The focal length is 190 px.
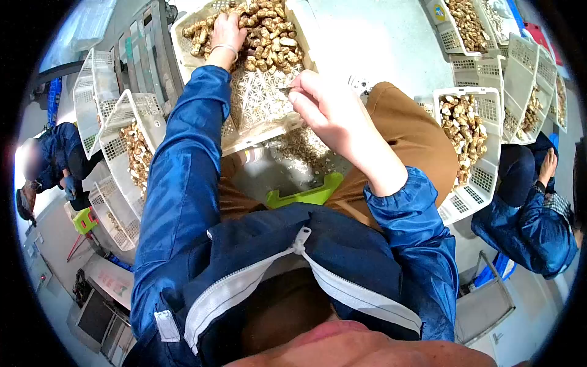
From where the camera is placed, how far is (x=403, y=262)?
0.226 meters

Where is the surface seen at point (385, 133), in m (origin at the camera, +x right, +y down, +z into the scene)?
(0.166, -0.105, 0.350)

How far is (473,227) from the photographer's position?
2.281 feet

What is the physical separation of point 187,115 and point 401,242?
0.385 metres

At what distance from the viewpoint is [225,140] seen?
0.527 meters

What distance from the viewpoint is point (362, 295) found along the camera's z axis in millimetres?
102

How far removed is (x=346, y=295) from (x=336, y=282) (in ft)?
0.038

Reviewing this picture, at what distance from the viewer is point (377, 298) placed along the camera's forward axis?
98 mm

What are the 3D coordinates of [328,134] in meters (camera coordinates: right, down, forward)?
(0.026, -0.055, 0.199)

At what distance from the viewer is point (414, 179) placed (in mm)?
218

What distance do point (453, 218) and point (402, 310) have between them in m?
0.660

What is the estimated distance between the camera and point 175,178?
185mm

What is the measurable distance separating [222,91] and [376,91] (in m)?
0.414

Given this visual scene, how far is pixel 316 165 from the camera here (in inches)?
31.94

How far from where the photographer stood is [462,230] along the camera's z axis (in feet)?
2.960

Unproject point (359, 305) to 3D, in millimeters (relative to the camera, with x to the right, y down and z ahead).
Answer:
(35, 77, 99)
